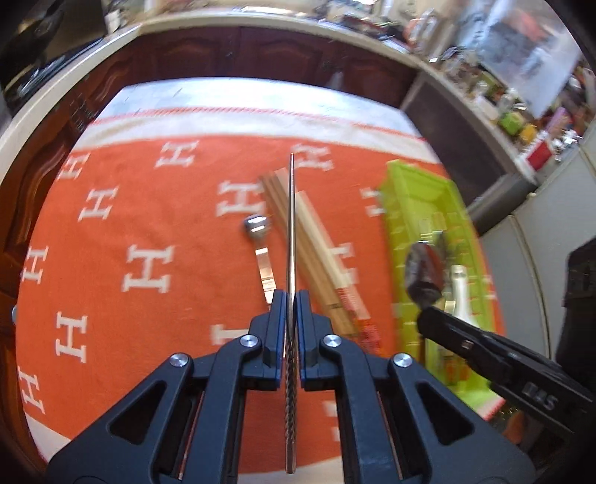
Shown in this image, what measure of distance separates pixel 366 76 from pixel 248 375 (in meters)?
1.027

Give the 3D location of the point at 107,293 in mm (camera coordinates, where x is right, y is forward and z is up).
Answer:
(-167, 153, -55)

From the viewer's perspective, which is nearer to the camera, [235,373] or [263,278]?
[235,373]

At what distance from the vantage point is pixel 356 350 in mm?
71

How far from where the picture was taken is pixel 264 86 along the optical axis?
38.1 centimetres

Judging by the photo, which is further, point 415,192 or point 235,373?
point 415,192

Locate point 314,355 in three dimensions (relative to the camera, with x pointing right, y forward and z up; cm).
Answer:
(0.8, 7.3, -4.4)

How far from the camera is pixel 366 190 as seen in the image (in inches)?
11.04

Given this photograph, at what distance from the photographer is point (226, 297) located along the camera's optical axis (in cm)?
18.2

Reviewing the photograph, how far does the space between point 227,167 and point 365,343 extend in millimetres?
235

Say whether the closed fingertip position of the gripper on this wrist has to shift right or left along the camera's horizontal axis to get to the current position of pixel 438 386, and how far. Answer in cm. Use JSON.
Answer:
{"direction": "right", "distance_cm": 4.7}

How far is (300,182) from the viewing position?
262mm

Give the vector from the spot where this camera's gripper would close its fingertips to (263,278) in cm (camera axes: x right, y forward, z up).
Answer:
(-2.4, 6.6, -0.4)

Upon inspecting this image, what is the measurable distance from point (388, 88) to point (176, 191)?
995 millimetres

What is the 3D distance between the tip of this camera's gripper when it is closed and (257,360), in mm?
59

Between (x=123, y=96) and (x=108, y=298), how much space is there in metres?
0.404

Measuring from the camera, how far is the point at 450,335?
0.316 ft

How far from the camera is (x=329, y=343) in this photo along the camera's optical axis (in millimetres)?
76

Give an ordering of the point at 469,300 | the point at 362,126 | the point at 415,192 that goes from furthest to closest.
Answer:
1. the point at 362,126
2. the point at 415,192
3. the point at 469,300

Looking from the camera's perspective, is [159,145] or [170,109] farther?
[170,109]

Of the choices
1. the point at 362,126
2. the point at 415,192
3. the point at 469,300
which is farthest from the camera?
the point at 362,126

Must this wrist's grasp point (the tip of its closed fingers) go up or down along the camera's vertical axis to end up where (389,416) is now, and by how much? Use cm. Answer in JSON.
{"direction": "down", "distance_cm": 2.6}

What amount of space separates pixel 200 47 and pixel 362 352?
0.892 m

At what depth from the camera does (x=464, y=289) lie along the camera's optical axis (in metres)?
0.213

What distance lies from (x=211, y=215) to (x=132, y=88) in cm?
40.3

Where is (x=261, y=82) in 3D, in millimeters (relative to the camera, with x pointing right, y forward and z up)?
(-60, 390, 309)

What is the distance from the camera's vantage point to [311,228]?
0.749ft
